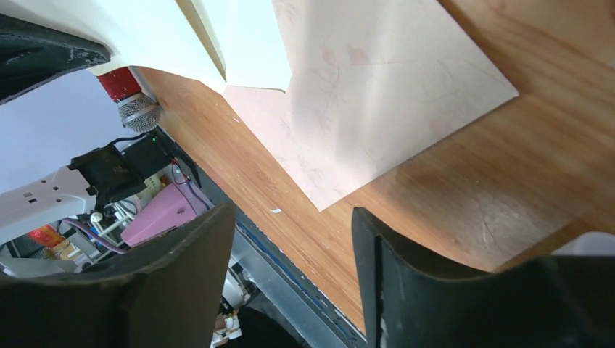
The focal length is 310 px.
**Question:** What's the depth of the pink envelope at [378, 95] in this frame? Give it in centimetres.
**Answer:** 11.6 centimetres

**Question:** How far away does the surface at [567, 27] sit from the point where this was shot? Give it in centimetres.
**Answer:** 6.5 centimetres

**Question:** How far apart are the surface at [64, 81] and the table at [464, 188] in real space, point to point? Give it in centimetres.
**Answer:** 81.6 centimetres

